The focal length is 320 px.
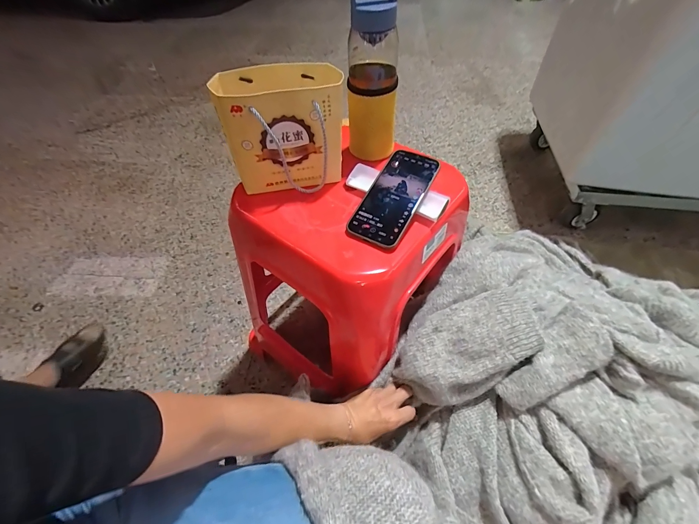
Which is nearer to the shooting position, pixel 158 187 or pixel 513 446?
pixel 513 446

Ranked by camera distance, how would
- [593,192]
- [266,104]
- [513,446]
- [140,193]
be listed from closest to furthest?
[266,104], [513,446], [593,192], [140,193]

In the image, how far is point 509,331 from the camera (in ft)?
1.578

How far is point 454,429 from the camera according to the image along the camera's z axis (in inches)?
19.95

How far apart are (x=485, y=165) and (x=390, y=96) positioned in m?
0.974

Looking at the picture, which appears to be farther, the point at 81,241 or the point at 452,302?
the point at 81,241

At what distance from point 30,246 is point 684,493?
5.447 feet

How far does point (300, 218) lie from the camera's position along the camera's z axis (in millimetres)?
463

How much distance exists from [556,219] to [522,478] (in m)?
0.917

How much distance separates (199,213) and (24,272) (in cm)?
51.3

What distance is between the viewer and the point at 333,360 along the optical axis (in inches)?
23.51

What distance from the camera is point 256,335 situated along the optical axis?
34.45 inches

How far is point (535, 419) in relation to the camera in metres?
0.476

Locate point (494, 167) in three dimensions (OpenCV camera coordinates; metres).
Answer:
(0.575, -0.375, 1.275)

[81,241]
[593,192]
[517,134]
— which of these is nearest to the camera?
[593,192]

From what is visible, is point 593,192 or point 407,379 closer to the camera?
point 407,379

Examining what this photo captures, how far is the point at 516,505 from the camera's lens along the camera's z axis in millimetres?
460

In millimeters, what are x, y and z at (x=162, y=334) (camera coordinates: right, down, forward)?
(-502, 194, 863)

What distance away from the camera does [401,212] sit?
0.437 m

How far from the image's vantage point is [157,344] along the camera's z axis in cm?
84.3

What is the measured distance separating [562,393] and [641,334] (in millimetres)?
180

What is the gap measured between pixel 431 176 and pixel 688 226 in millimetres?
1188

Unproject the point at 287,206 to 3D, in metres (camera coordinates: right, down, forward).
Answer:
(-0.093, -0.083, 0.479)
